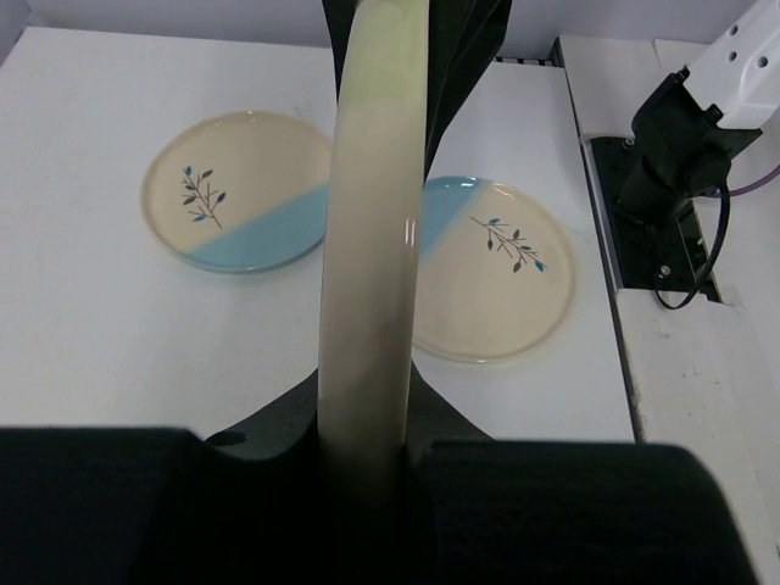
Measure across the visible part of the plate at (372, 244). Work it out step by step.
Physical size ≈ 1.5 cm
Edges: (324, 245), (418, 251)
Size in pixels = √((418 − 324)² + (251 − 245)²) = 94 px
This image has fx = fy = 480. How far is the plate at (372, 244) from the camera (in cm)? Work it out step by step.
Distance from the camera = focal length × physical size ÷ size in pixels = 480 × 1.5 ÷ 94 = 7.7 cm
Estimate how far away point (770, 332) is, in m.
0.46
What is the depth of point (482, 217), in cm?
49.5
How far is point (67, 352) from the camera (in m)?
0.41
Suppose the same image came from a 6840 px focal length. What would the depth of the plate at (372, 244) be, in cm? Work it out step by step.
Distance from the camera = focal length × physical size ÷ size in pixels = 6840 × 1.5 ÷ 94 = 109.1 cm
